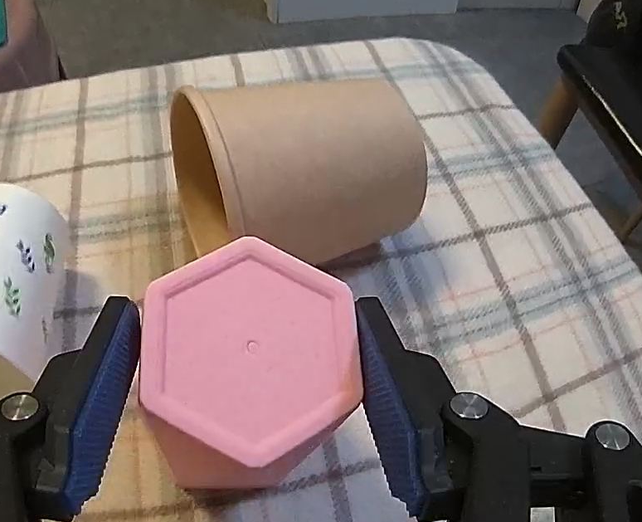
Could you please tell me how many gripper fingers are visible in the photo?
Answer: Two gripper fingers.
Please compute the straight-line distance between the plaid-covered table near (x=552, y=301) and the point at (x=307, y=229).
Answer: 13.5 centimetres.
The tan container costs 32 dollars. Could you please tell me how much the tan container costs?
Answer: 32 dollars.
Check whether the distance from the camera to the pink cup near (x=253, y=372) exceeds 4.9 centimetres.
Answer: Yes.
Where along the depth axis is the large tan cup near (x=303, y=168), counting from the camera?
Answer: 17.5 centimetres.
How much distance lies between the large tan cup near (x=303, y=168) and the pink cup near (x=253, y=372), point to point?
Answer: 9.4 centimetres.
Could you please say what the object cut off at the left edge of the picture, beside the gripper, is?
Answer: It is a white cup-like container decorated with small leafy sprigs.
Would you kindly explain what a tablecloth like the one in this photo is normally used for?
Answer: It is normally used to cover and protect a table.
